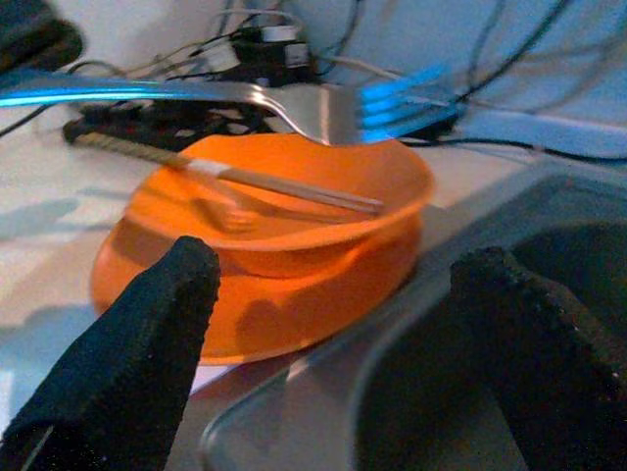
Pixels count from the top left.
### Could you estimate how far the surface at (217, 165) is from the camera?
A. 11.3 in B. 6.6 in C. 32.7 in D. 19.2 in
A

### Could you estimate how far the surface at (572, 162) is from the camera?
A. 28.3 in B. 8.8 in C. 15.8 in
C

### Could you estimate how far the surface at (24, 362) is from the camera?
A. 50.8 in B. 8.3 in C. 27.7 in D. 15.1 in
B

